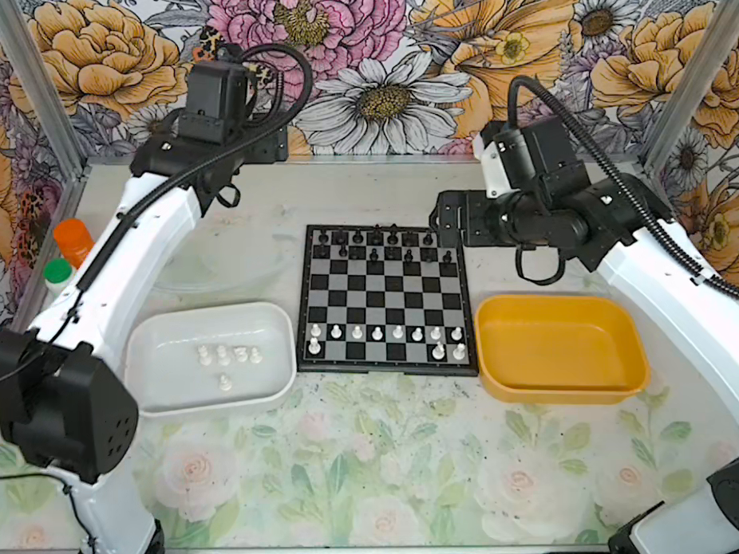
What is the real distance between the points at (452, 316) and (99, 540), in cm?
59.7
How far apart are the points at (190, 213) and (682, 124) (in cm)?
103.8
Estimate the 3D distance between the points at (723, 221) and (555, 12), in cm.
47.5
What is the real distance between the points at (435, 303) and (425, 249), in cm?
11.3
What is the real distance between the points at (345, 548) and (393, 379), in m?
0.248
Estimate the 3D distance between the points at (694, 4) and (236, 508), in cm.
108.5
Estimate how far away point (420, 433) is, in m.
0.882
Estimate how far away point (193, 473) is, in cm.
84.9
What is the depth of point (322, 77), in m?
1.135
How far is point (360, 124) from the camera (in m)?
1.227
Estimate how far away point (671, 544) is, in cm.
60.4
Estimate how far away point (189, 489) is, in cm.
83.1
